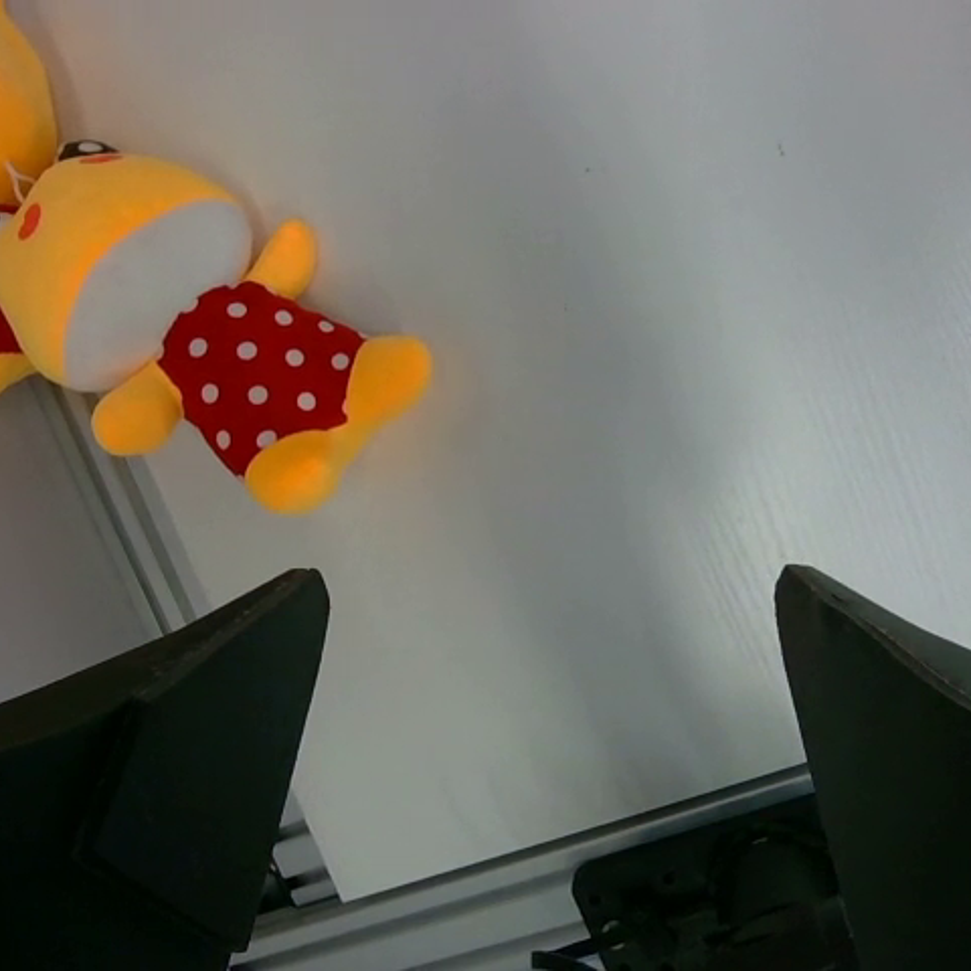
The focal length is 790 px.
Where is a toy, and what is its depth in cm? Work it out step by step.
Pixel: (124, 284)
Edges: (42, 174), (341, 473)
Apparent span = sqrt((341 - 42)**2 + (473 - 174)**2) = 423 px
Real span ~ 17.2 cm
Distance = focal length * real span / apparent span = 790 * 17.2 / 423 = 32.1 cm
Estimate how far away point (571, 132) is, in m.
0.360
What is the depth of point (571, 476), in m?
0.381
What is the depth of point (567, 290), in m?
0.370
